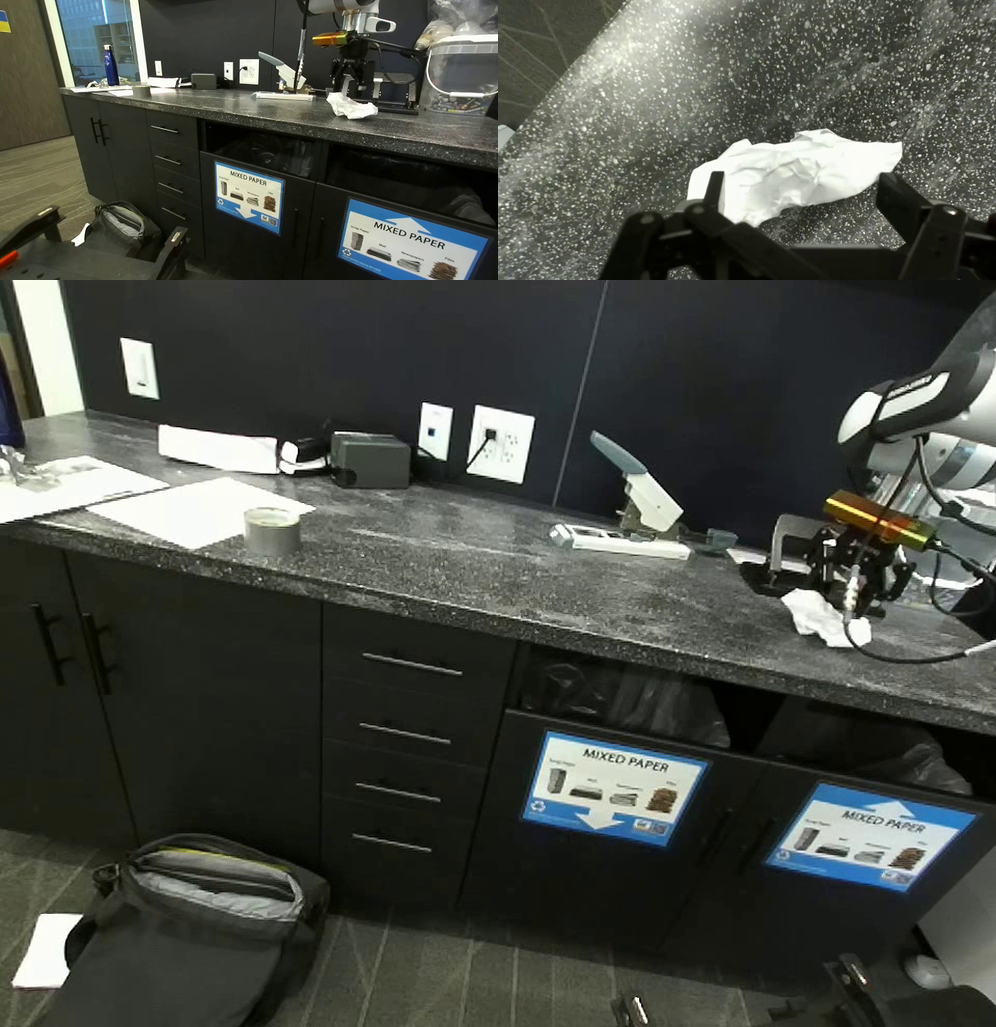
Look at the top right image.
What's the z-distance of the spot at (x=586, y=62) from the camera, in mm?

Approx. 189mm

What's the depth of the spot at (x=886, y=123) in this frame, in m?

Approx. 0.222m

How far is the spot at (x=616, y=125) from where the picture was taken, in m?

Approx. 0.206m

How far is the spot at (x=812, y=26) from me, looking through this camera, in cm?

Approx. 19.1cm

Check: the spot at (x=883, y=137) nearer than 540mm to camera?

Yep

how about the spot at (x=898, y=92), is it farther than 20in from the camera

Nope

